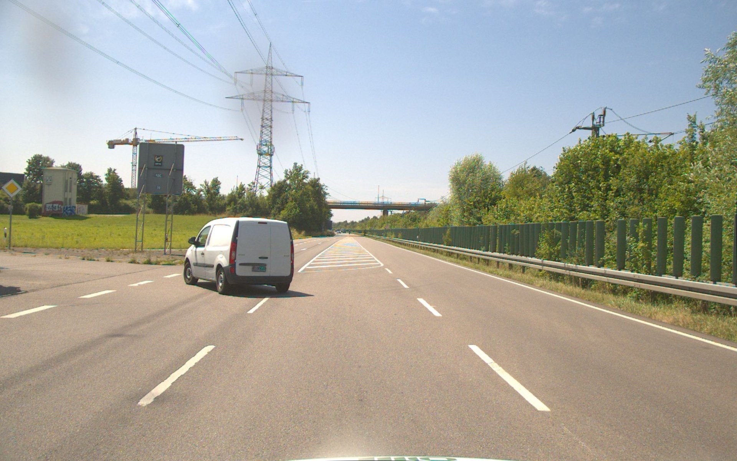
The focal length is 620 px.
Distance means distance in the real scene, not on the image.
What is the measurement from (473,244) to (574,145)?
8820mm

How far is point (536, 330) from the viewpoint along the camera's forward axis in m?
9.93

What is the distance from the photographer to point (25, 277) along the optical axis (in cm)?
1707

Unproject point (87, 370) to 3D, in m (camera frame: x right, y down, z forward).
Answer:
(-3.15, 1.51, 6.81)

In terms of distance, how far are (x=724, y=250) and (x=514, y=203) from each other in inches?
1015

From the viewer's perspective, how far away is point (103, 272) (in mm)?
20090

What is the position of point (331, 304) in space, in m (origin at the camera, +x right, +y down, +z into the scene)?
(-0.91, 1.56, 13.14)

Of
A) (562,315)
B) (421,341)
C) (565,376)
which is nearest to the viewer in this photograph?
(565,376)

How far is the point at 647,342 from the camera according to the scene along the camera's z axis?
29.7 feet

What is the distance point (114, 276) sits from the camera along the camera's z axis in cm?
1865

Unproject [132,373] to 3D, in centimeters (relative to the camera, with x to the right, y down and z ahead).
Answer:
(-260, 150, 665)

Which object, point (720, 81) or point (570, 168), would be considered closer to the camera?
point (720, 81)

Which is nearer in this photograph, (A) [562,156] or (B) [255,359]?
(B) [255,359]

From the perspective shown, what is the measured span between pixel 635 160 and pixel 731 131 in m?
4.10

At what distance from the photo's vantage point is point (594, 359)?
7.71 meters

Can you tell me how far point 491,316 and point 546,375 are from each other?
4.75 metres

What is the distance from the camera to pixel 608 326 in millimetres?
10637

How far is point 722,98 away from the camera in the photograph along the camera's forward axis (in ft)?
52.1

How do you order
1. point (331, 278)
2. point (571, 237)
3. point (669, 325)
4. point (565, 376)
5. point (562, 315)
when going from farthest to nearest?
point (331, 278)
point (571, 237)
point (562, 315)
point (669, 325)
point (565, 376)

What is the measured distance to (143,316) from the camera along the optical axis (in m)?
10.9

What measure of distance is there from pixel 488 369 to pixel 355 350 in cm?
188

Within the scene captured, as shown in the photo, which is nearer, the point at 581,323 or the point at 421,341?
the point at 421,341

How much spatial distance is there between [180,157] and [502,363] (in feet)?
91.0
